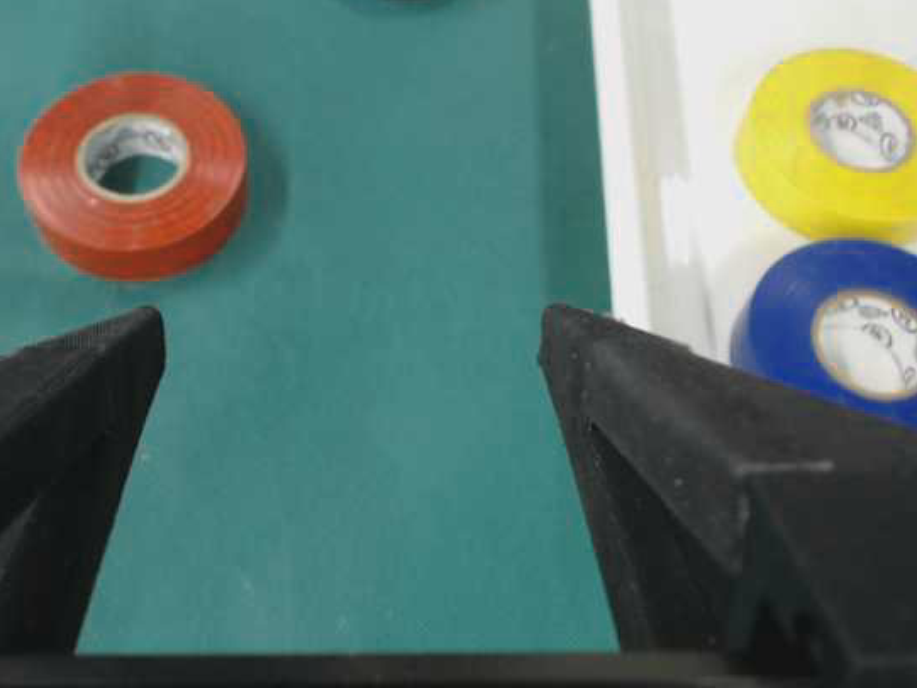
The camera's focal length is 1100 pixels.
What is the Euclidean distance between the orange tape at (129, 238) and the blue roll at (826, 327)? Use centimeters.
21.5 cm
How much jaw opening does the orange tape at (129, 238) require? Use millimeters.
71 mm
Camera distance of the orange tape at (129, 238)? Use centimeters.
34.0 cm
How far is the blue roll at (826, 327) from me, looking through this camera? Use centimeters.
33.6 cm
